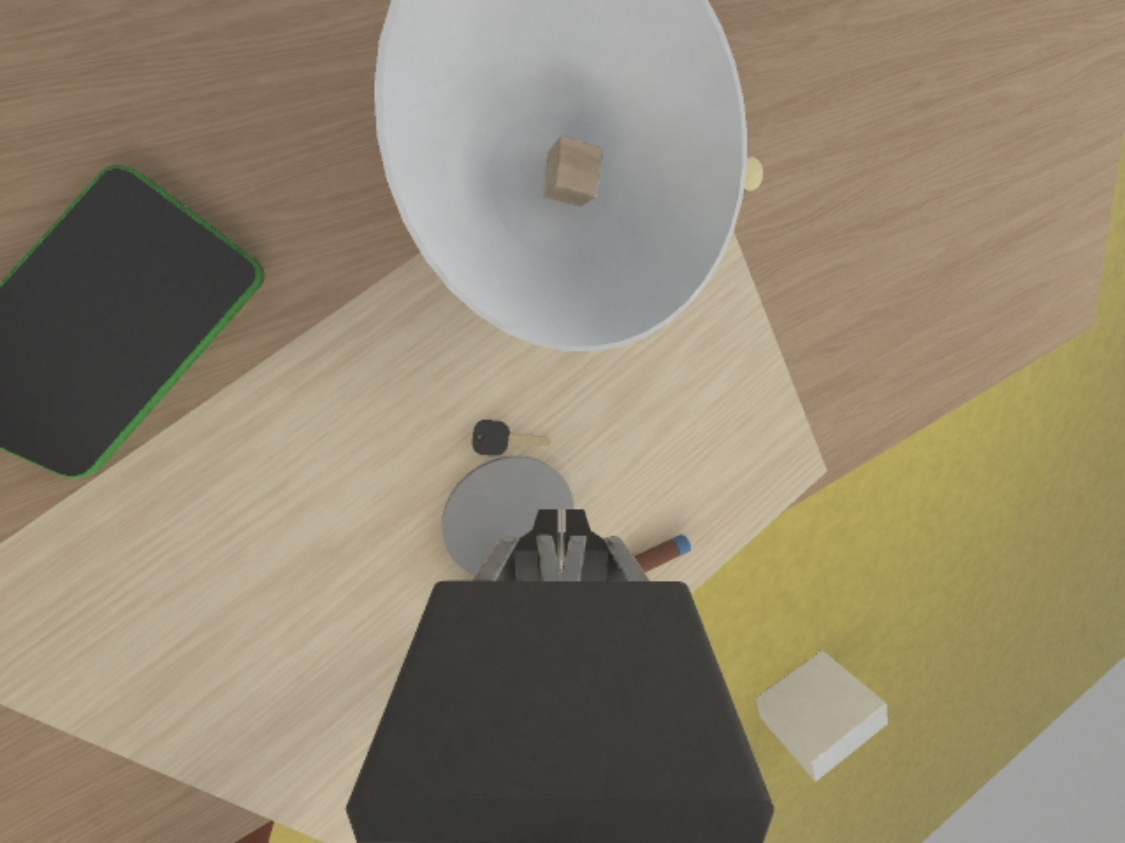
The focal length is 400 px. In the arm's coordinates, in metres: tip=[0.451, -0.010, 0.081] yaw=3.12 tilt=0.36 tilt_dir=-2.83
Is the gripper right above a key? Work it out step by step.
Key: at (501, 438)
Going straight down, the gripper lands at: (511, 453)
Offset right in the image ~ -0.007 m
Offset up in the image ~ 0.014 m
Image right, in the arm's axes = (cos(yaw), sin(yaw)) = (cos(3.12), sin(3.12)) = (-1.000, 0.022)
Image up, in the arm's axes = (-sin(yaw), cos(yaw)) = (-0.022, -1.000)
Move = offset right * image right + offset up * image up = -0.007 * (-1.000, 0.022) + 0.014 * (-0.022, -1.000) = (0.007, -0.014) m
New position = tip + move = (0.451, -0.010) + (0.007, -0.014) = (0.458, -0.024) m
Length of the move = sqrt(0.007**2 + (-0.014)**2) = 0.016 m
Lined up (within 0.02 m)? 0.016 < 0.02, so yes
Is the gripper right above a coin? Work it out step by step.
Coin: at (753, 174)
Going straight down, the gripper lands at: (511, 453)
Offset right in the image ~ 0.191 m
Offset up in the image ~ 0.201 m
Image right, in the arm's axes = (cos(yaw), sin(yaw)) = (cos(3.12), sin(3.12)) = (-1.000, 0.022)
Image up, in the arm's axes = (-sin(yaw), cos(yaw)) = (-0.022, -1.000)
Move = offset right * image right + offset up * image up = 0.191 * (-1.000, 0.022) + 0.201 * (-0.022, -1.000) = (-0.195, -0.197) m
New position = tip + move = (0.451, -0.010) + (-0.195, -0.197) = (0.256, -0.207) m
Length of the move = sqrt((-0.195)**2 + (-0.197)**2) = 0.277 m
Lined up (within 0.02 m)? 0.277 >= 0.02, so no
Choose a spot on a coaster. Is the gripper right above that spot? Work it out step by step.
Coaster: at (500, 506)
Going straight down, the gripper lands at: (511, 453)
Offset right in the image ~ -0.010 m
Offset up in the image ~ -0.039 m
Image right, in the arm's axes = (cos(yaw), sin(yaw)) = (cos(3.12), sin(3.12)) = (-1.000, 0.022)
Image up, in the arm's axes = (-sin(yaw), cos(yaw)) = (-0.022, -1.000)
Move = offset right * image right + offset up * image up = -0.010 * (-1.000, 0.022) + (-0.039) * (-0.022, -1.000) = (0.011, 0.039) m
New position = tip + move = (0.451, -0.010) + (0.011, 0.039) = (0.462, 0.029) m
Length of the move = sqrt(0.011**2 + 0.039**2) = 0.041 m
Lined up (within 0.02 m)? 0.041 >= 0.02, so no
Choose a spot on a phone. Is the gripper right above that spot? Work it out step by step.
Phone: at (109, 318)
Going straight down, the gripper lands at: (511, 453)
Offset right in the image ~ -0.200 m
Offset up in the image ~ 0.096 m
Image right, in the arm's axes = (cos(yaw), sin(yaw)) = (cos(3.12), sin(3.12)) = (-1.000, 0.022)
Image up, in the arm's axes = (-sin(yaw), cos(yaw)) = (-0.022, -1.000)
Move = offset right * image right + offset up * image up = -0.200 * (-1.000, 0.022) + 0.096 * (-0.022, -1.000) = (0.198, -0.100) m
New position = tip + move = (0.451, -0.010) + (0.198, -0.100) = (0.649, -0.110) m
Length of the move = sqrt(0.198**2 + (-0.100)**2) = 0.222 m
Lined up (within 0.02 m)? 0.222 >= 0.02, so no
